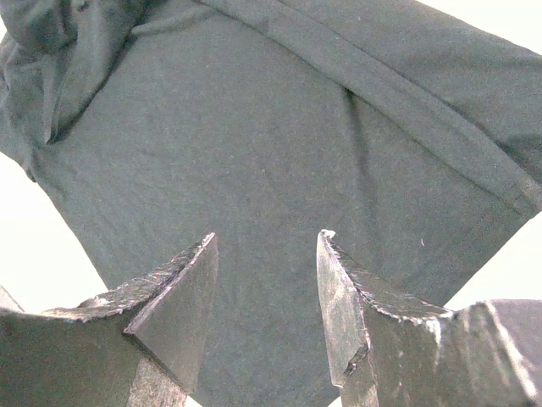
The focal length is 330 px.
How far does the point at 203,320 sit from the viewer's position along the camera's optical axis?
0.399 feet

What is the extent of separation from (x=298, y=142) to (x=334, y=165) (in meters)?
0.039

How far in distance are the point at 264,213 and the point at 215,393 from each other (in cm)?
17.3

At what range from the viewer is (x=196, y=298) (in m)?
0.111

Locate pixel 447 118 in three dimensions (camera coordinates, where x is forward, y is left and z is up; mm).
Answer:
(241, -124, 61)

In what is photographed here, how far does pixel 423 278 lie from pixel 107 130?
368 mm

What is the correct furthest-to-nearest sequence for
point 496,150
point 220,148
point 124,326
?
point 220,148
point 496,150
point 124,326

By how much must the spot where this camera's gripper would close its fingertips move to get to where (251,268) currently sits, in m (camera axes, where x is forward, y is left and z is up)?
(0.151, 0.019, -0.041)

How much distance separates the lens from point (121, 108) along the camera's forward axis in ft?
1.257

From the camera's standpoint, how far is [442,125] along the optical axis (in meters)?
0.243

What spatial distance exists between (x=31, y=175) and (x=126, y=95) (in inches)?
7.26

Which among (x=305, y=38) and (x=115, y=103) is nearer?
(x=305, y=38)

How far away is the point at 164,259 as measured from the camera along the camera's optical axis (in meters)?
0.342

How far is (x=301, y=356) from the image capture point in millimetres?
275

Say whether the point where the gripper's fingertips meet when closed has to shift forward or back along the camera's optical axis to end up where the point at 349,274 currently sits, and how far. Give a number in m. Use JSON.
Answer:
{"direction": "back", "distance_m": 0.052}

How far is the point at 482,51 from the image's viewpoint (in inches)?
9.34

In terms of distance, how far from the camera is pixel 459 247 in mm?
233

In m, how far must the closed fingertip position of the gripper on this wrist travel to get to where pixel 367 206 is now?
0.136

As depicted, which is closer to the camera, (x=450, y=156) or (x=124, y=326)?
(x=124, y=326)

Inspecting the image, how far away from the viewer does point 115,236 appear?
37.3 cm

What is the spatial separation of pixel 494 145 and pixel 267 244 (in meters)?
0.189

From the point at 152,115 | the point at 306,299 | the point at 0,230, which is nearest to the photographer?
the point at 306,299

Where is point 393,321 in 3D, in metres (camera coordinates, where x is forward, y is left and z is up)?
(0.051, -0.018, -0.019)

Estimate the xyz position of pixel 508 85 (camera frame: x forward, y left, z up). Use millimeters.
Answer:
(229, -161, 81)

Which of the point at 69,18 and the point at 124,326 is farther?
the point at 69,18

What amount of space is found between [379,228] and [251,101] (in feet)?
0.541

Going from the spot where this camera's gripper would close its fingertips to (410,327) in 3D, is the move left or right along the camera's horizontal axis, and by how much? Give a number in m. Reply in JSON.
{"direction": "right", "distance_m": 0.023}
